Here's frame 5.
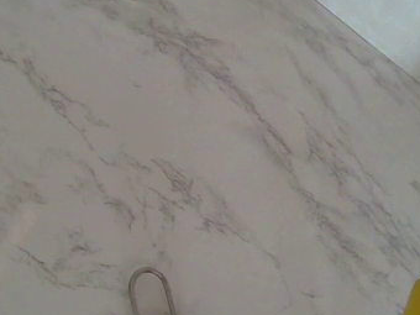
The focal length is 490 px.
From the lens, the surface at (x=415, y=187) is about 546 mm away.
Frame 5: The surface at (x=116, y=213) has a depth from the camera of 336 mm.
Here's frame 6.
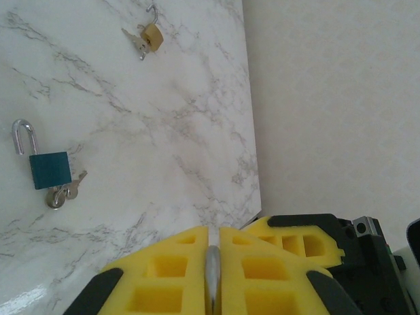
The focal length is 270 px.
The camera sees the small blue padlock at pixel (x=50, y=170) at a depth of 189 mm.
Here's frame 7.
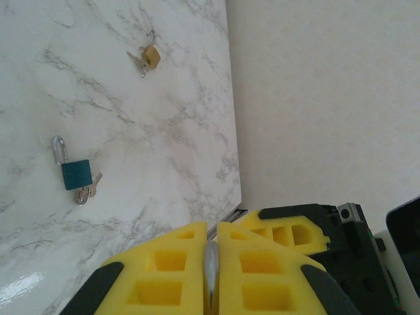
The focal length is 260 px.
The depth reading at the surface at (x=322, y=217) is 143 mm.
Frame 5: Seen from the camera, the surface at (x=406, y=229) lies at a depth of 507 mm.
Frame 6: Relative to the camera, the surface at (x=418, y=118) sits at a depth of 574 mm.
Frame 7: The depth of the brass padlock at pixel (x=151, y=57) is 353 mm.
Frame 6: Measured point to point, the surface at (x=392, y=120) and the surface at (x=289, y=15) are 361 mm apart.
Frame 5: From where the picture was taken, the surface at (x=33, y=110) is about 332 mm away.
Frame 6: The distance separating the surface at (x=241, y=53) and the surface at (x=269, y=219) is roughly 571 mm.
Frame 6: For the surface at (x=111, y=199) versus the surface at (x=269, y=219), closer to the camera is the surface at (x=269, y=219).
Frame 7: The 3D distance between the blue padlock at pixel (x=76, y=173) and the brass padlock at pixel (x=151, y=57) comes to 200 mm.
